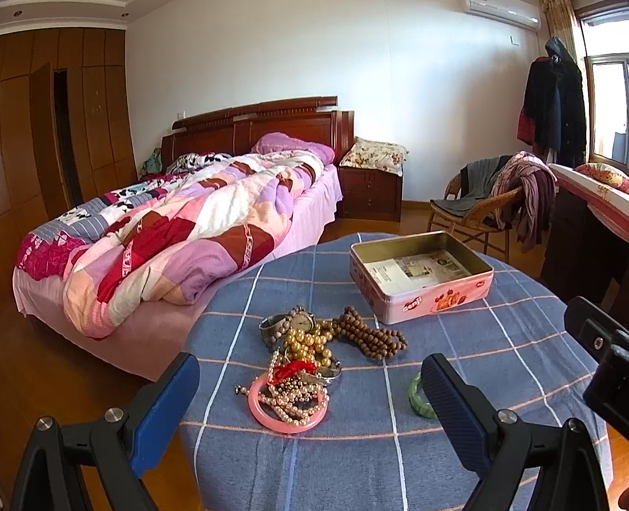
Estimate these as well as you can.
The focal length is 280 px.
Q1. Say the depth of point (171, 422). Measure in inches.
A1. ~2.9 in

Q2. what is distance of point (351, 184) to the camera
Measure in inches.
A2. ~87.3 in

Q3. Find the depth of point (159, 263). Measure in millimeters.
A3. ~649 mm

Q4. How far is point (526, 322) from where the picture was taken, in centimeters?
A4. ~31.7 cm

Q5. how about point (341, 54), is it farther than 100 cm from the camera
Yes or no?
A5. Yes

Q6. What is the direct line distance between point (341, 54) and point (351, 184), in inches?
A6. ~49.1 in

